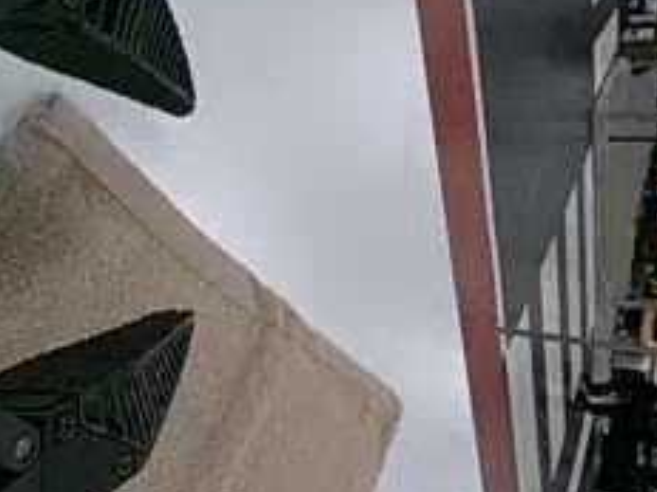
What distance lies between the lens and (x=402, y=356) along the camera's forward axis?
481mm

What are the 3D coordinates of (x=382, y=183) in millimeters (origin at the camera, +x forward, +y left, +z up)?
(431, -39, 44)

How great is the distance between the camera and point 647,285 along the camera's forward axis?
9784 millimetres

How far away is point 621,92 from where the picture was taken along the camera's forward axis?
7.191 m

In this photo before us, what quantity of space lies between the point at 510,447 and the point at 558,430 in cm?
168.4

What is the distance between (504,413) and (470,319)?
105.8 centimetres

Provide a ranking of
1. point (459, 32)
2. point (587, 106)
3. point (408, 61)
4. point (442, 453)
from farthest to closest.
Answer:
1. point (587, 106)
2. point (459, 32)
3. point (442, 453)
4. point (408, 61)

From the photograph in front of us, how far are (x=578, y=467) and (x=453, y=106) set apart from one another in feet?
17.508

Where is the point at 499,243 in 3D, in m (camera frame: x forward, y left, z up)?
(3.553, -1.010, 0.016)

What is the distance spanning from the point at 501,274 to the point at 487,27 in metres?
1.446

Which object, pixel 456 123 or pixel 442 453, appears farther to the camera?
pixel 456 123

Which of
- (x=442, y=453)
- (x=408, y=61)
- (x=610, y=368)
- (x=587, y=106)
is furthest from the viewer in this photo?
(x=610, y=368)

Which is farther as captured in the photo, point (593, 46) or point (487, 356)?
point (593, 46)

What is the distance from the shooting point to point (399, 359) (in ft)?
1.559

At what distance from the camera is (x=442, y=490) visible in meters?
0.574

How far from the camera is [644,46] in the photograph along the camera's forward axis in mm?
7422

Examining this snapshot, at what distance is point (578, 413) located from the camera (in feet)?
20.829

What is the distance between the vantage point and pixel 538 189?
4.262 metres

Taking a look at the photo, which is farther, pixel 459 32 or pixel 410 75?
pixel 459 32

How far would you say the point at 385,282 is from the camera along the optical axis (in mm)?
448

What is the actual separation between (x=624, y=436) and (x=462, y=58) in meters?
7.211

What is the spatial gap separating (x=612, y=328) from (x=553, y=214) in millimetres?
4006

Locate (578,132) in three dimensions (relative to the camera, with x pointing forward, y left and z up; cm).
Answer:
(543.7, -232.8, 105.8)
